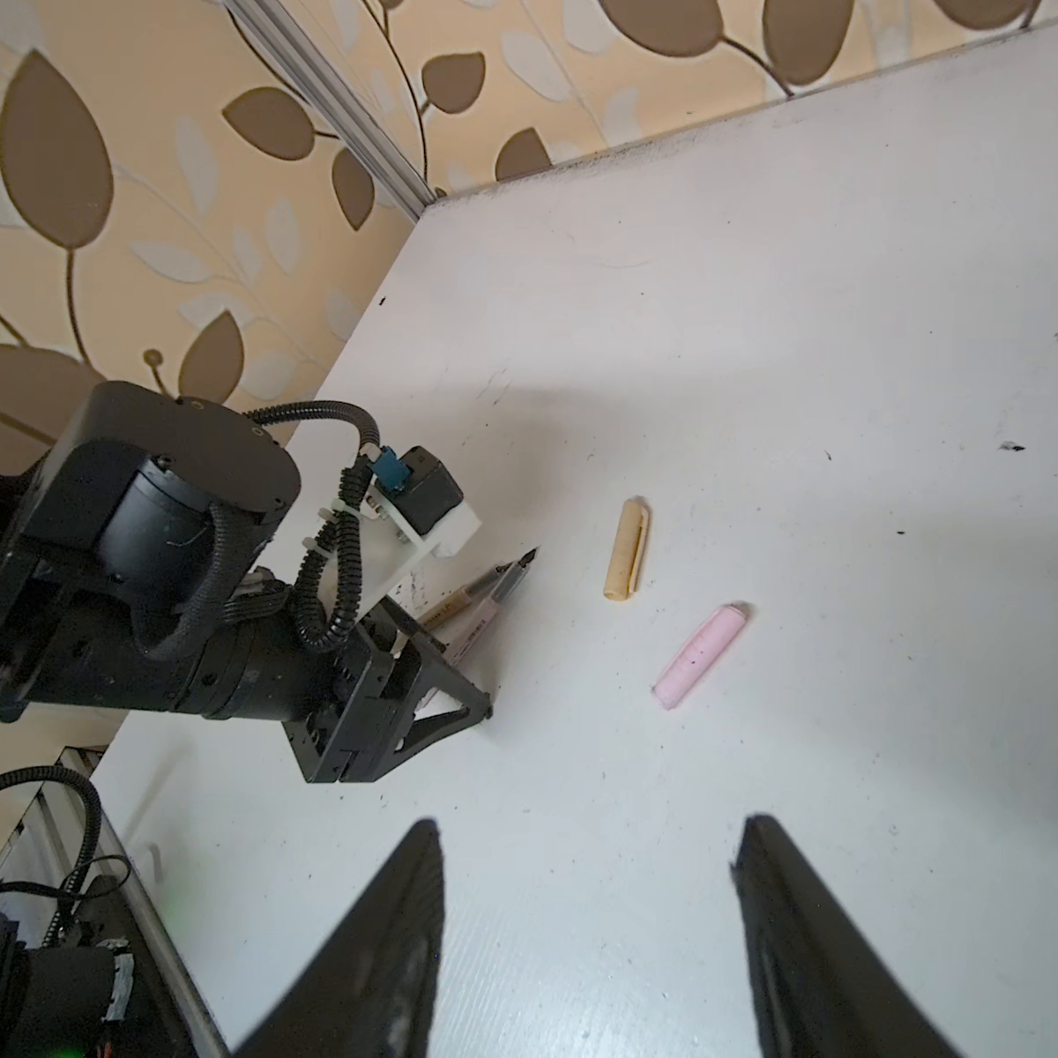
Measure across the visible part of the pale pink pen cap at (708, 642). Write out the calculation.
Real size ~ 5.9 cm
Opposite edges: (658, 701), (739, 607)
Size in the image = sqrt((739 - 658)**2 + (701 - 607)**2) = 124 px
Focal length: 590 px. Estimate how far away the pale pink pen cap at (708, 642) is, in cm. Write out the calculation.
Distance = focal length * real size / size in the image = 590 * 5.9 / 124 = 28.1 cm
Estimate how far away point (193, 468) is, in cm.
19.9
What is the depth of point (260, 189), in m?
0.682
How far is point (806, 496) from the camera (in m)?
0.309
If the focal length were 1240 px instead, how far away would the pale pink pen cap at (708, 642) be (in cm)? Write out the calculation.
Distance = focal length * real size / size in the image = 1240 * 5.9 / 124 = 59.0 cm
